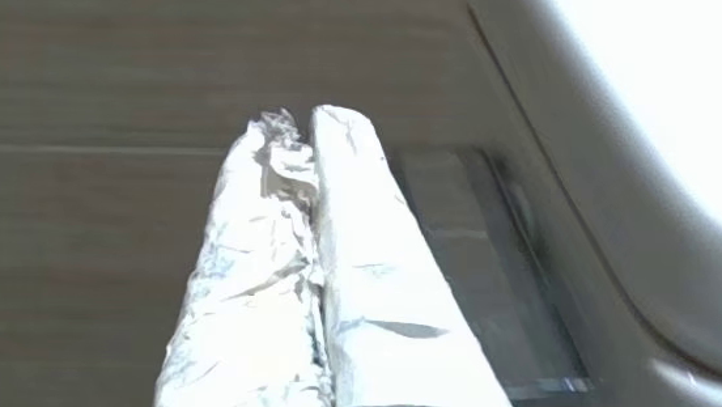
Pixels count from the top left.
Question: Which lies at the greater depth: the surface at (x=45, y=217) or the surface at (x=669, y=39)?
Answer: surface at (x=45, y=217)

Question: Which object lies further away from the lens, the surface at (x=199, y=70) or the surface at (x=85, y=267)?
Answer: surface at (x=85, y=267)

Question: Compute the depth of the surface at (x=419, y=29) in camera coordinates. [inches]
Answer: 16.7

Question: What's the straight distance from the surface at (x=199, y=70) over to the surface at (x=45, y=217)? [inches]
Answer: 5.0

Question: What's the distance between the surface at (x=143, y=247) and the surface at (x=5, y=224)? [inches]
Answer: 3.1

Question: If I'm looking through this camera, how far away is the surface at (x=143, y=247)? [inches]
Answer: 18.8

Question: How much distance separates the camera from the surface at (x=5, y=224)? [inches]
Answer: 17.7

